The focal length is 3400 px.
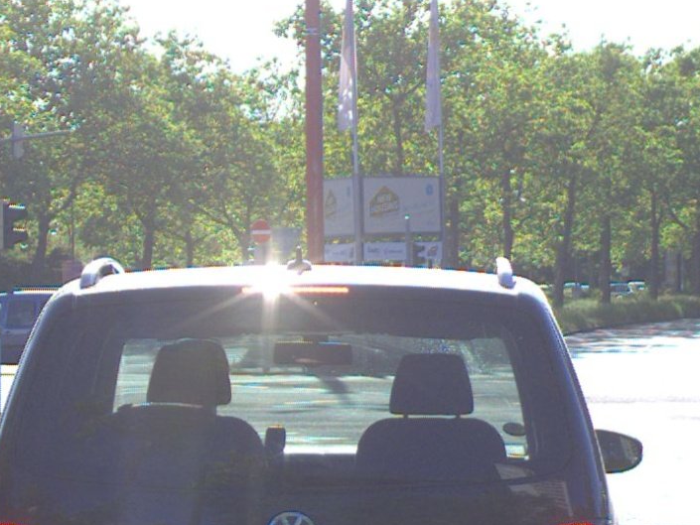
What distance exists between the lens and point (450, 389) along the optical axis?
8.48 meters

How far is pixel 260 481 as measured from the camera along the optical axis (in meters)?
9.71

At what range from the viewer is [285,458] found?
9784mm

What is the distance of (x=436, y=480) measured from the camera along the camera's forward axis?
796 cm

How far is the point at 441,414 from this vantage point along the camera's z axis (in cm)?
806
